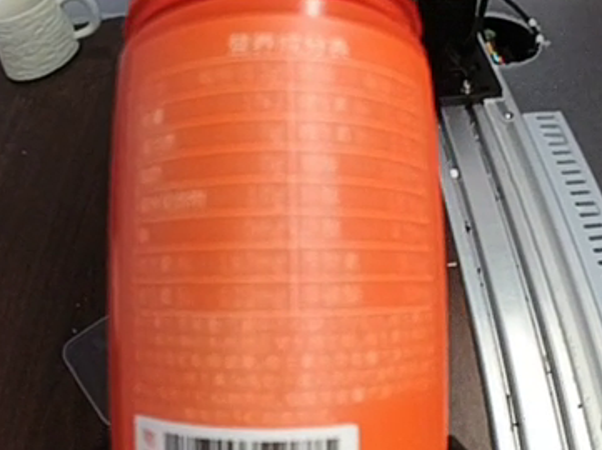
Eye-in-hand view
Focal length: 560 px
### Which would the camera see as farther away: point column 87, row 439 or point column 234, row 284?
point column 87, row 439

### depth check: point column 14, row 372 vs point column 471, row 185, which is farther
point column 471, row 185

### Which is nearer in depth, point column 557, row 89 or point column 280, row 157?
point column 280, row 157

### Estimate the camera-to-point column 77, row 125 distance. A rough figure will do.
530 millimeters

